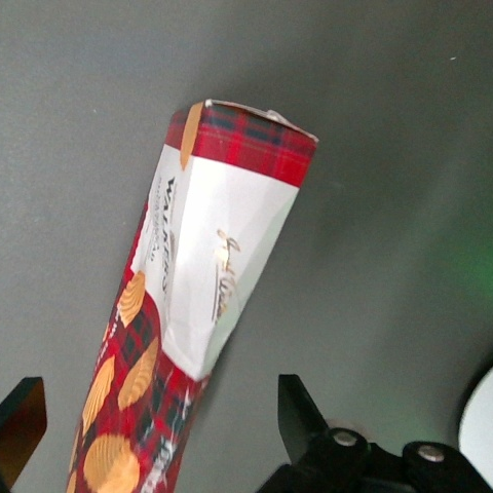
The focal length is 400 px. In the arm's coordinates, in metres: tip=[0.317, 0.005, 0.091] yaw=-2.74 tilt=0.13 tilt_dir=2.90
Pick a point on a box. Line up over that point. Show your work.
Box: at (155, 408)
Where the gripper would land: (158, 379)
Offset right in the picture: about -0.002 m
Offset up in the picture: about 0.001 m
Picture right, in the arm's axes = (cos(yaw), sin(yaw)) = (cos(-2.74), sin(-2.74)) = (-0.920, -0.391)
Picture up, in the arm's axes = (-sin(yaw), cos(yaw)) = (0.391, -0.920)
Move = offset right * picture right + offset up * picture up = -0.002 * (-0.920, -0.391) + 0.001 * (0.391, -0.920) = (0.002, 0.000) m
New position = tip + move = (0.317, 0.005) + (0.002, 0.000) = (0.319, 0.005) m
Length of the move = sqrt(0.002^2 + 0.000^2) = 0.002 m
Lined up to begin with (within 0.02 m)? 0.002 < 0.02, so yes
